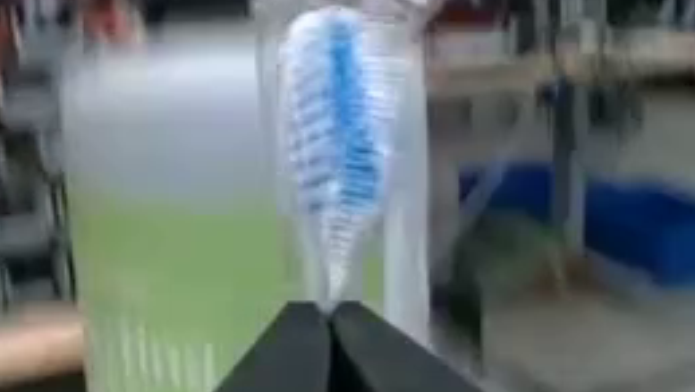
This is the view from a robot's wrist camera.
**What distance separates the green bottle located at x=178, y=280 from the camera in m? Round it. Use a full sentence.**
In camera coordinates, the green bottle located at x=178, y=280 has a depth of 0.2 metres.

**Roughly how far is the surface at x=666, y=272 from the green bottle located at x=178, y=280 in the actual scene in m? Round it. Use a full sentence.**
distance from the surface at x=666, y=272 to the green bottle located at x=178, y=280 is roughly 2.9 metres

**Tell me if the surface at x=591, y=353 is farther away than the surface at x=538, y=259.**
No

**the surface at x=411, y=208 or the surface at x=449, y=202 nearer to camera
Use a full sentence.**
Weighing the surface at x=411, y=208 against the surface at x=449, y=202 for camera distance, the nearer is the surface at x=411, y=208.

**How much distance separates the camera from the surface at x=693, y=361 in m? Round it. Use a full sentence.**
The distance from the camera to the surface at x=693, y=361 is 2.4 metres.

